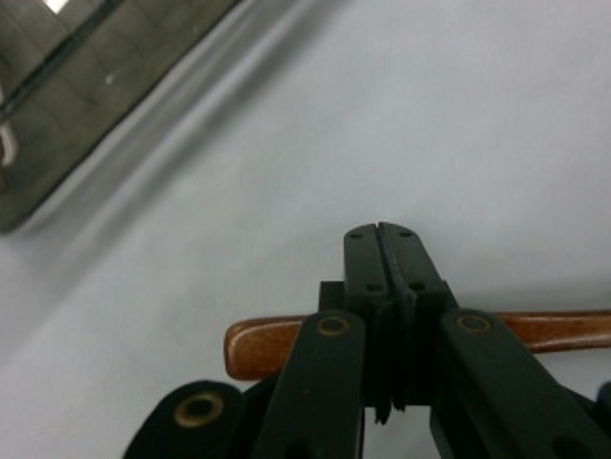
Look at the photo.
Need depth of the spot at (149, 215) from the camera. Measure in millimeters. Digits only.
124

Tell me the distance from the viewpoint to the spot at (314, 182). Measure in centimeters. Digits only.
11.5

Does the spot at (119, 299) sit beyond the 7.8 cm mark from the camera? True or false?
True

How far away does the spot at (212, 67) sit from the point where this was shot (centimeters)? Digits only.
12.2

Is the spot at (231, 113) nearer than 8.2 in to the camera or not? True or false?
True

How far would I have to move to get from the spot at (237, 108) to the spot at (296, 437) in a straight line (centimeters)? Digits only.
9.5

